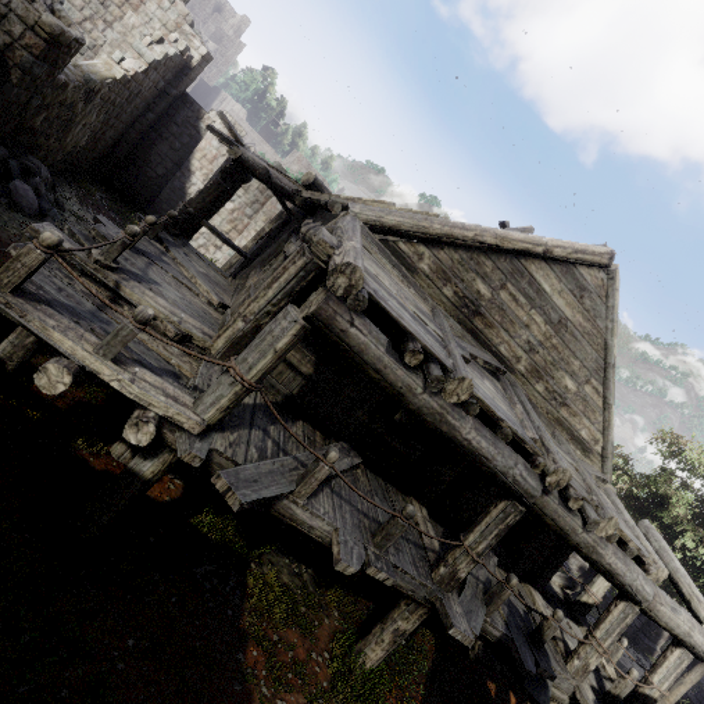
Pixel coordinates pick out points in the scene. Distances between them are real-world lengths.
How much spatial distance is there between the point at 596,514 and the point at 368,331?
17.3ft

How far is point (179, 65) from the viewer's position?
18927 millimetres

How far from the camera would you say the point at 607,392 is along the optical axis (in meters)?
9.40

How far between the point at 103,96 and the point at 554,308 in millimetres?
16786

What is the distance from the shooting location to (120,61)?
52.7ft

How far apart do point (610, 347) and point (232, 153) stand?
9375 mm

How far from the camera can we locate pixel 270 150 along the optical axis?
67.7 metres

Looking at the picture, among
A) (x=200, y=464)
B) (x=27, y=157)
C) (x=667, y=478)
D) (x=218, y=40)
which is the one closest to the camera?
(x=200, y=464)

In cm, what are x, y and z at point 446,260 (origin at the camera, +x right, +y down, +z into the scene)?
(173, -167, 800)

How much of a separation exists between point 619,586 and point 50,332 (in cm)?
984

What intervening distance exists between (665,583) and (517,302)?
16769 millimetres

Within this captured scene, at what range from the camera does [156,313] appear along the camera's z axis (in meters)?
6.77

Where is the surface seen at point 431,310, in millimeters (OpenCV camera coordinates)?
(1416, -744, 7830)

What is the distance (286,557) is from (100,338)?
5416mm

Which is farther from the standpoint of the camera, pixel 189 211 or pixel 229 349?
pixel 189 211

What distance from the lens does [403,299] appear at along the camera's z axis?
21.7 ft

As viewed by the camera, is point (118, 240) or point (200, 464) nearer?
point (200, 464)

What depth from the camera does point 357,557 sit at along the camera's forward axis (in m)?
5.87

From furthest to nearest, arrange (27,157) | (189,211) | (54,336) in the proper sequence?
(27,157) > (189,211) > (54,336)

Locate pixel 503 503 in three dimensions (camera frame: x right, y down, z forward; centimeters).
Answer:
(236, 235, 689)

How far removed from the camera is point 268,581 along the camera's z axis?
7438mm

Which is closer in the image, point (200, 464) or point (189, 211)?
point (200, 464)

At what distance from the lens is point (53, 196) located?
14.3m
